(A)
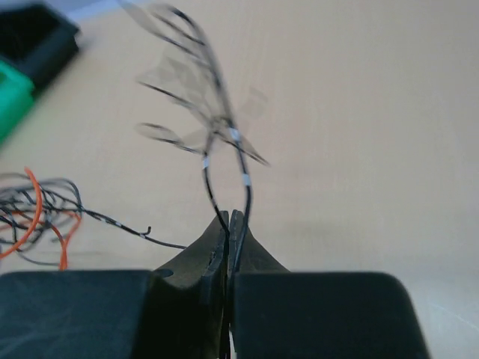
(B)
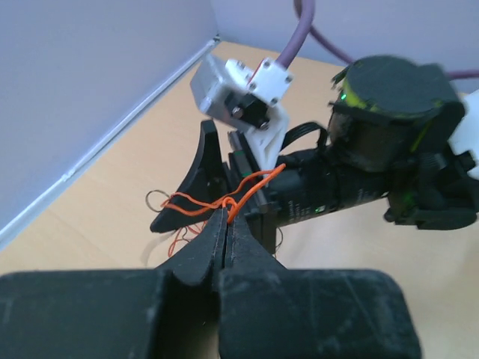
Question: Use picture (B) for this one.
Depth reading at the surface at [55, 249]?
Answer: 0.507 m

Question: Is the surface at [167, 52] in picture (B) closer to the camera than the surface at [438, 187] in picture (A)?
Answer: No

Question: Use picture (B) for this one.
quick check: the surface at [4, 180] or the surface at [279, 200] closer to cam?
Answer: The surface at [279, 200]

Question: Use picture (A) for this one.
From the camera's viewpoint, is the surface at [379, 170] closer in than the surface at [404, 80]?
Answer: Yes

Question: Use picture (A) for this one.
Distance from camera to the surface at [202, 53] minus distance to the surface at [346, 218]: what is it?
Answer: 0.166 m

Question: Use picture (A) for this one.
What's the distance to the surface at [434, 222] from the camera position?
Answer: 0.185 m

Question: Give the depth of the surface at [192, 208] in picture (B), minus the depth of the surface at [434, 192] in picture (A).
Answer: 0.067 m

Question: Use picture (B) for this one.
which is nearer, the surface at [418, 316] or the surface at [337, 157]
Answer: The surface at [337, 157]

